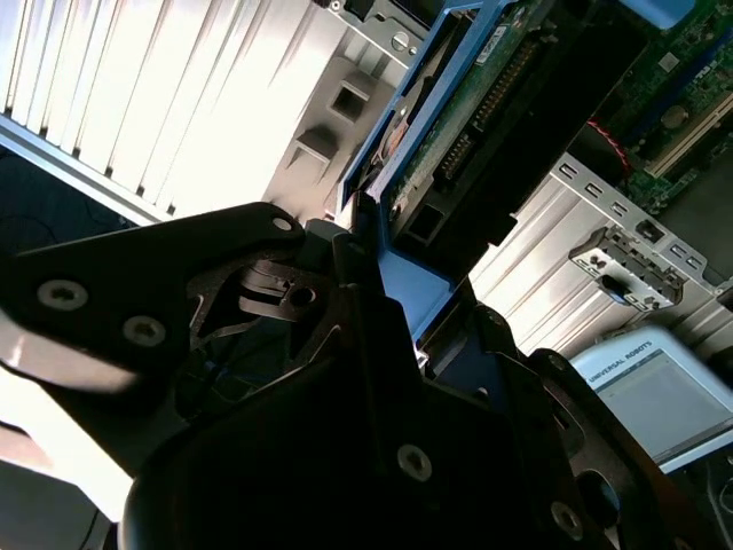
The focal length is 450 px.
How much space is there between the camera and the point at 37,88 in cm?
47.8

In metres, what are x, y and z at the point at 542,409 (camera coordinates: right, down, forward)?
(0.037, 0.029, 0.095)

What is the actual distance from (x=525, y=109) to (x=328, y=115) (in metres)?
0.360

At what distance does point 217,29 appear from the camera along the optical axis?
0.429m

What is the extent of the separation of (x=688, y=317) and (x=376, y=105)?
427 mm

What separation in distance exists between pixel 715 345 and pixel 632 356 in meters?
0.111

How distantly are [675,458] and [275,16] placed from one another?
698 mm

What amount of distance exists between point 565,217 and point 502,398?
435 millimetres

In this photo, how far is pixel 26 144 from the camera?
19.99 inches

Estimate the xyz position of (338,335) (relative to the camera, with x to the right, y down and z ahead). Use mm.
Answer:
(-5, 13, 93)

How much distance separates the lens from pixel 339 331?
9.3 centimetres

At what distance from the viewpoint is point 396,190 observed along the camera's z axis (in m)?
0.154

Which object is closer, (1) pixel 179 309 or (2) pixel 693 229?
(1) pixel 179 309

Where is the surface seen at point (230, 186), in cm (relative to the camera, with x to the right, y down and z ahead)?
(-15.1, -9.7, 50.7)

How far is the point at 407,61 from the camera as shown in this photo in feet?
0.869

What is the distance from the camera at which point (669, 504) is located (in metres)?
0.092

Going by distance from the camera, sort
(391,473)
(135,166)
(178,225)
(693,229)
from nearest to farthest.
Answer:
(391,473) → (178,225) → (693,229) → (135,166)

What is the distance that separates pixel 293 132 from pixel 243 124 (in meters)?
0.056

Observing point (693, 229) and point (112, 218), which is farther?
point (112, 218)

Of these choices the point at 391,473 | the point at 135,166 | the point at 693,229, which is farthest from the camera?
the point at 135,166

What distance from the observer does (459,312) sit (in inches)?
5.36

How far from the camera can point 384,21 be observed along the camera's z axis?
0.257m

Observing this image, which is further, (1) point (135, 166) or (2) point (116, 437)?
(1) point (135, 166)
